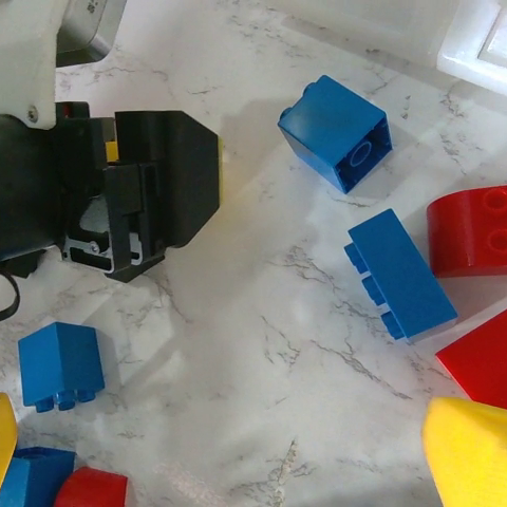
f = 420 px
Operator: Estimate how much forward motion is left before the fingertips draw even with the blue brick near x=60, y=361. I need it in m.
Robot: ~0.11 metres
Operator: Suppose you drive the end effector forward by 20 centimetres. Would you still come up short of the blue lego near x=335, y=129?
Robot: No
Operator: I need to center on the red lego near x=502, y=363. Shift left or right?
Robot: Right
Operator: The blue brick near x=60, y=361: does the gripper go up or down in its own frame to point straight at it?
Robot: Down
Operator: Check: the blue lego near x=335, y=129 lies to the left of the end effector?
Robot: No
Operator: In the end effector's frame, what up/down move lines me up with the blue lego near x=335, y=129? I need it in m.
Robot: 0.05 metres up
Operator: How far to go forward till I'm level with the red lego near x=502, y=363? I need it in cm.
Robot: ~4 centimetres
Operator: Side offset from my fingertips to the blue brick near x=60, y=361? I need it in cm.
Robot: 9 centimetres left
